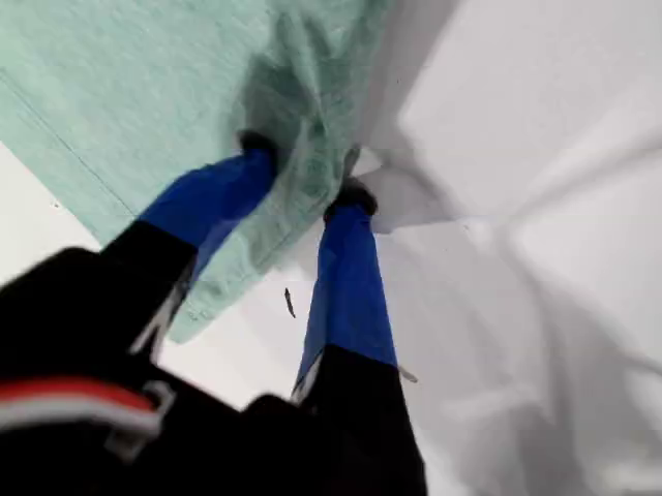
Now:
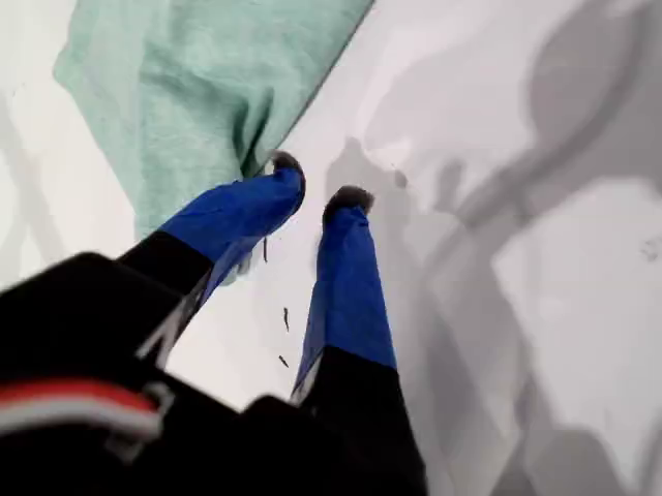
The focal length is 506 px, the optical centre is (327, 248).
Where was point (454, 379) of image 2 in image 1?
[553, 432]
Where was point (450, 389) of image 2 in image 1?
[549, 440]
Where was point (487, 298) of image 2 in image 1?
[586, 362]
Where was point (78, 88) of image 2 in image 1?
out of view
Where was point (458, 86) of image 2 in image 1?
[522, 133]
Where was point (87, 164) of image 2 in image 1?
[21, 218]
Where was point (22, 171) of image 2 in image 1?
out of view
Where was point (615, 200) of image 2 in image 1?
out of view
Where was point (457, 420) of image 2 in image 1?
[560, 465]
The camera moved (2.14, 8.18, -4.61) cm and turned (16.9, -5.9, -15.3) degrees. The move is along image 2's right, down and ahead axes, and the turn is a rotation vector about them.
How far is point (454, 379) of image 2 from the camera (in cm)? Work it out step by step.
Match in image 1: (553, 432)
Lens distortion: small
Corrected for the turn = (553, 432) rotated by (-16.9, 5.9, 15.3) degrees = (577, 725)
Disparity in y = 725 - 379 = 346 px
Pixels from centre = 725 - 248 = 477 px
Depth = (focal length · move down - pixels from centre · move ahead) / disparity = (506 · 8.18 - 477 · (-4.61)) / 346 = (4139.08 - (-2198.97)) / 346 = 6338.05 / 346 = 18.3 cm
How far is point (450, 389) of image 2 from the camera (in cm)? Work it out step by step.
Match in image 1: (549, 440)
Lens distortion: small
Corrected for the turn = (549, 440) rotated by (-16.9, 5.9, 15.3) degrees = (570, 735)
Disparity in y = 735 - 389 = 346 px
Pixels from centre = 735 - 248 = 487 px
Depth = (focal length · move down - pixels from centre · move ahead) / disparity = (506 · 8.18 - 487 · (-4.61)) / 346 = (4139.08 - (-2245.07)) / 346 = 6384.15 / 346 = 18.5 cm
